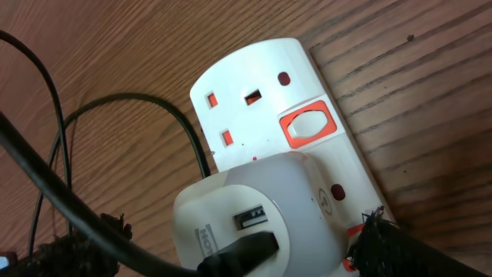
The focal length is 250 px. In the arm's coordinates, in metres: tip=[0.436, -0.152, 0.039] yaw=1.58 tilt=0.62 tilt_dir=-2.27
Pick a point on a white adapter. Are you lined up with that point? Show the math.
White adapter: at (231, 208)
Spot straight below the gripper: (243, 229)
Offset right in the picture ≈ -0.001 m
Offset up in the picture ≈ 0.010 m
Picture right, in the arm's axes = (cos(yaw), sin(yaw)) = (cos(1.58), sin(1.58)) = (-0.009, 1.000)
Picture up, in the arm's axes = (-sin(yaw), cos(yaw)) = (-1.000, -0.009)
Move = offset right * picture right + offset up * picture up = -0.001 * (-0.009, 1.000) + 0.010 * (-1.000, -0.009) = (-0.010, -0.001) m
New position = tip + move = (0.436, -0.152) + (-0.010, -0.001) = (0.426, -0.153) m
Length of the move = sqrt((-0.010)^2 + (-0.001)^2) = 0.010 m
Lined up (within 0.02 m)? 0.010 < 0.02, so yes
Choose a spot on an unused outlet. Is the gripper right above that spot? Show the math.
Unused outlet: at (231, 115)
Spot straight below the gripper: (243, 229)
Offset right in the picture ≈ -0.022 m
Offset up in the picture ≈ 0.044 m
Picture right, in the arm's axes = (cos(yaw), sin(yaw)) = (cos(1.58), sin(1.58)) = (-0.009, 1.000)
Picture up, in the arm's axes = (-sin(yaw), cos(yaw)) = (-1.000, -0.009)
Move = offset right * picture right + offset up * picture up = -0.022 * (-0.009, 1.000) + 0.044 * (-1.000, -0.009) = (-0.044, -0.022) m
New position = tip + move = (0.436, -0.152) + (-0.044, -0.022) = (0.392, -0.174) m
Length of the move = sqrt((-0.044)^2 + (-0.022)^2) = 0.049 m
Lined up (within 0.02 m)? 0.049 >= 0.02, so no
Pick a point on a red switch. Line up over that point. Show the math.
Red switch: at (353, 231)
Spot straight below the gripper: (243, 229)
Offset right in the picture ≈ 0.036 m
Offset up in the picture ≈ -0.003 m
Picture right, in the arm's axes = (cos(yaw), sin(yaw)) = (cos(1.58), sin(1.58)) = (-0.009, 1.000)
Picture up, in the arm's axes = (-sin(yaw), cos(yaw)) = (-1.000, -0.009)
Move = offset right * picture right + offset up * picture up = 0.036 * (-0.009, 1.000) + (-0.003) * (-1.000, -0.009) = (0.003, 0.036) m
New position = tip + move = (0.436, -0.152) + (0.003, 0.036) = (0.439, -0.116) m
Length of the move = sqrt(0.003^2 + 0.036^2) = 0.036 m
Lined up already (within 0.02 m)? 0.036 >= 0.02, so no
